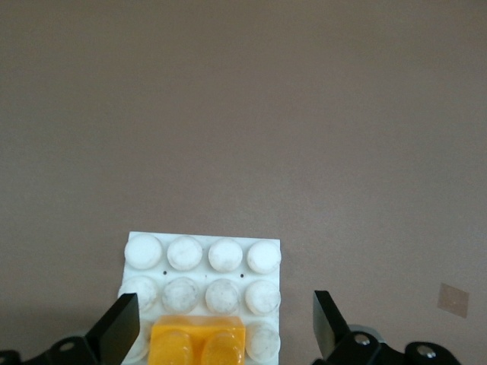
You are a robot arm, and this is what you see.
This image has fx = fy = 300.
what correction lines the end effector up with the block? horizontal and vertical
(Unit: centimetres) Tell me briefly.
You'd go 2.1 cm left and 4.0 cm down.
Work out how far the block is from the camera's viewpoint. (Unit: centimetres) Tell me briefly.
I'd say 18.7 cm.
